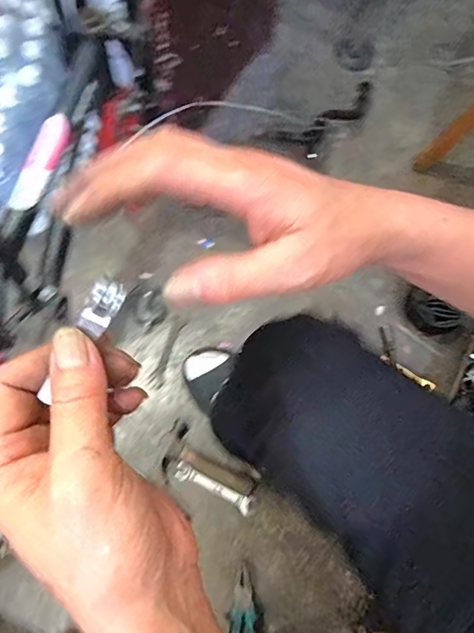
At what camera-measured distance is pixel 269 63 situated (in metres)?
1.147

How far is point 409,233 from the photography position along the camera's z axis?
0.252 m

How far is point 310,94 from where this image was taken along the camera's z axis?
1174 millimetres

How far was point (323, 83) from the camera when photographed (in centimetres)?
116.4

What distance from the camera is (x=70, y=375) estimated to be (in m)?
0.196

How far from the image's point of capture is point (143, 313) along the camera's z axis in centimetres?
89.2

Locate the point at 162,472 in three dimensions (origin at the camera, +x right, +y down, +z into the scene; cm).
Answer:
(-12.7, 26.6, 78.5)

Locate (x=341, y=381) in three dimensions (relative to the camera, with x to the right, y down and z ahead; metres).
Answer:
(0.112, 0.069, 0.494)

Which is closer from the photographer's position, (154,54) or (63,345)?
(63,345)

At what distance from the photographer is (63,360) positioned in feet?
0.656

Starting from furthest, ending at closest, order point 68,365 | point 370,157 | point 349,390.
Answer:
point 370,157
point 349,390
point 68,365

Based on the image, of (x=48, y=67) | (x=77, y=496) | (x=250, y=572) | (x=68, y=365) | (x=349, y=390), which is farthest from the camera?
(x=48, y=67)

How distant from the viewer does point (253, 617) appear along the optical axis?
69.8 cm

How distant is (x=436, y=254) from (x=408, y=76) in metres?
1.105

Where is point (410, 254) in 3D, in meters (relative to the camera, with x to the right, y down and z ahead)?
(0.096, -0.035, 0.256)

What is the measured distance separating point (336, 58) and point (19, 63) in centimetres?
74.0

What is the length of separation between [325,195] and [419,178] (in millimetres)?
956

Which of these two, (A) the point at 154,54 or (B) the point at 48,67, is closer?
(A) the point at 154,54

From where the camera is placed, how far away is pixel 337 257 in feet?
0.753

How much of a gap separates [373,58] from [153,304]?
34.63 inches

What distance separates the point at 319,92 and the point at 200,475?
3.091 feet

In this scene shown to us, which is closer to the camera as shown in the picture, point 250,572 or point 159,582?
point 159,582
